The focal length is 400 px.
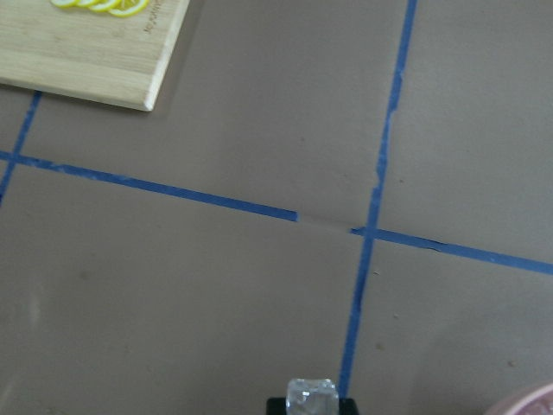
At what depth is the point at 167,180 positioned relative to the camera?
422 mm

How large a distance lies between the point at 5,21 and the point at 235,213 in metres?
0.369

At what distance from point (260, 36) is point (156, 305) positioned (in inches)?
12.33

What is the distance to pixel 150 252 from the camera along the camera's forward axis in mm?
405

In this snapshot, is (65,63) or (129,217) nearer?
(129,217)

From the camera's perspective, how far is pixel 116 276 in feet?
1.320

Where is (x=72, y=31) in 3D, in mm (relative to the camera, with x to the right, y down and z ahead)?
(-237, -202, 460)

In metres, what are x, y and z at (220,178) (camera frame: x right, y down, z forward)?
(-0.059, -0.029, 0.417)

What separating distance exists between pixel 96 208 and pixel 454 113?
1.264 ft

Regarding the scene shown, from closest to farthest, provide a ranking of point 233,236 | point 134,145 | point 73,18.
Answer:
point 233,236, point 134,145, point 73,18

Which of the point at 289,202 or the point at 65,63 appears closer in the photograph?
the point at 289,202

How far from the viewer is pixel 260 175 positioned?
1.359 ft

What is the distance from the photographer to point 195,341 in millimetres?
380

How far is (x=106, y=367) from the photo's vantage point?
382mm

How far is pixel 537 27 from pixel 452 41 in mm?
90

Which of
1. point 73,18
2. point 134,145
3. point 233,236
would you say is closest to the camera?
point 233,236

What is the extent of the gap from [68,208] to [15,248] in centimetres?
6.9

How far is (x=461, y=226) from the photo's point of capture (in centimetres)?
38.2

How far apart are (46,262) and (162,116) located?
0.195 m

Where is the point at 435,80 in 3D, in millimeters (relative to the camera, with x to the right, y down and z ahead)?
(166, -132, 421)

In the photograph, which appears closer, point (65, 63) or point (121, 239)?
point (121, 239)

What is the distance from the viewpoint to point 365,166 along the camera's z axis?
40.6 cm

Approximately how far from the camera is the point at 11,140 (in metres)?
0.452
